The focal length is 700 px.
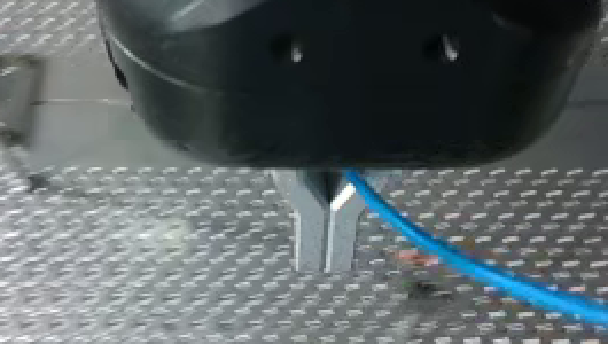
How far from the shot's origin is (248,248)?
52.4 cm

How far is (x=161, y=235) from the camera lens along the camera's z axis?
1.730 feet

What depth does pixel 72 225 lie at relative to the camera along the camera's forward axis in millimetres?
529

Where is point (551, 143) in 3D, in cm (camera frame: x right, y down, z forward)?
(20.0, -2.3, 57.9)

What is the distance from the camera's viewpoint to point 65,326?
1.607 ft

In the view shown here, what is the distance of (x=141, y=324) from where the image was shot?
49.1 cm

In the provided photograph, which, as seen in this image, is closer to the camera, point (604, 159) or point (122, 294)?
point (122, 294)

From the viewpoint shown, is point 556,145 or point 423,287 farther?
point 556,145

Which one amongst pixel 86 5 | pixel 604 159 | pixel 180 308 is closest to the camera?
pixel 180 308

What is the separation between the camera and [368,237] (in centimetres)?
53.1

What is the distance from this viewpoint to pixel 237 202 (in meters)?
0.545

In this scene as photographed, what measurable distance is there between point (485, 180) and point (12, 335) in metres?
0.375

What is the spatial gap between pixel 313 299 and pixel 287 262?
0.113 ft

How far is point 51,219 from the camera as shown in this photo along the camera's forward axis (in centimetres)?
53.2

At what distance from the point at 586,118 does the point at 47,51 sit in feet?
1.528

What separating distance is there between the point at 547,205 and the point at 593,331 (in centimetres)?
10.2

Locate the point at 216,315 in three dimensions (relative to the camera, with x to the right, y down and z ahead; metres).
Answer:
(-0.063, 0.104, 0.496)

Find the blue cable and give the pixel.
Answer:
(583, 310)
